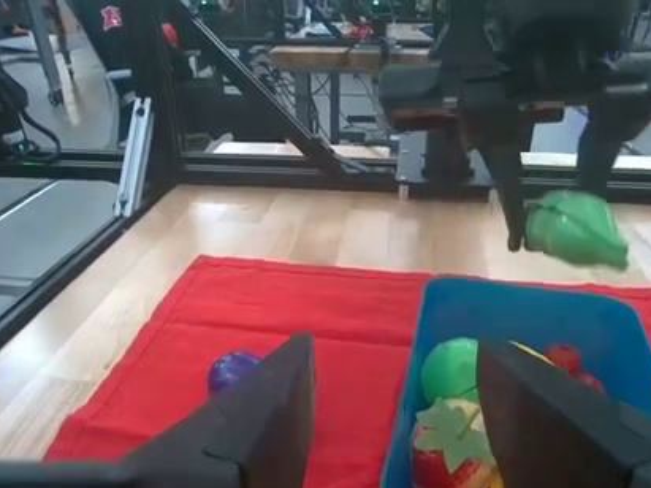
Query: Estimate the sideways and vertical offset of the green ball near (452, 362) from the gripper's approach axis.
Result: The gripper should go 0.055 m right and 0.092 m down.
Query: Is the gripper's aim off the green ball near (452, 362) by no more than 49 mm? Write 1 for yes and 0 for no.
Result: 0
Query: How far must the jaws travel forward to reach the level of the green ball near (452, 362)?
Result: About 0.165 m along the axis.
